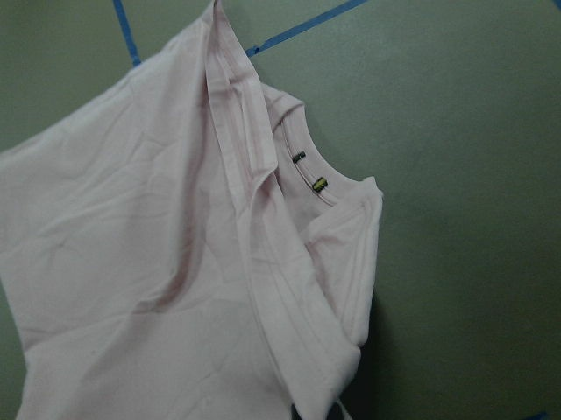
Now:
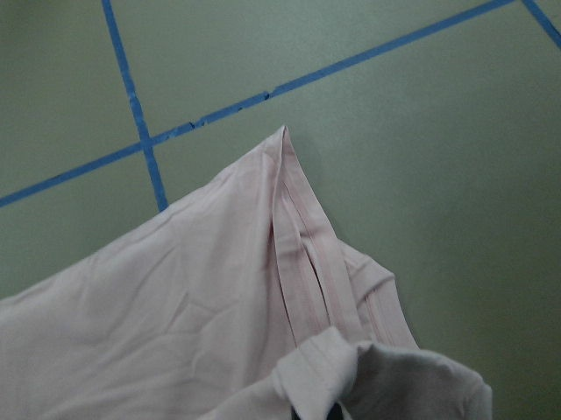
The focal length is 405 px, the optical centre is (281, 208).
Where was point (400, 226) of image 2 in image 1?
[377, 162]
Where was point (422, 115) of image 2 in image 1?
[400, 58]
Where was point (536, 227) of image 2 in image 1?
[504, 157]
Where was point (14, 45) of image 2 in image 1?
[32, 17]
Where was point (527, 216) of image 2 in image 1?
[495, 148]
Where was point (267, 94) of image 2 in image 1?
[257, 48]
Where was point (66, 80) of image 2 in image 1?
[79, 46]
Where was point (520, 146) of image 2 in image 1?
[492, 83]
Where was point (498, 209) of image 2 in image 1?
[468, 142]
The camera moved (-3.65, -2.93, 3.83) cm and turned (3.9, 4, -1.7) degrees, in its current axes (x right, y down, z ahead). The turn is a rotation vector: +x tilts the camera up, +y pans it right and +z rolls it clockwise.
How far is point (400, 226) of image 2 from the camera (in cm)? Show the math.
Same point in image 1: (377, 162)
Lens distortion: small
With the camera's turn undone = (377, 162) rotated by (-3.9, -4, 1.7) degrees = (348, 193)
Shift in x = 348 - 400 = -52 px
Pixels from centre = 348 - 281 = 67 px
Depth = (focal length * move right - pixels from centre * move ahead) / shift = (405 * (-3.65) - 67 * 3.83) / (-52) = (-1478.25 - 256.61) / (-52) = -1734.86 / (-52) = 33.4 cm
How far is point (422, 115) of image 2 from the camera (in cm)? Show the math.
Same point in image 1: (400, 58)
Lens distortion: small
With the camera's turn undone = (400, 58) rotated by (-3.9, -4, 1.7) degrees = (371, 94)
Shift in x = 371 - 422 = -51 px
Pixels from centre = 371 - 281 = 90 px
Depth = (focal length * move right - pixels from centre * move ahead) / shift = (405 * (-3.65) - 90 * 3.83) / (-51) = (-1478.25 - 344.7) / (-51) = -1822.95 / (-51) = 35.7 cm
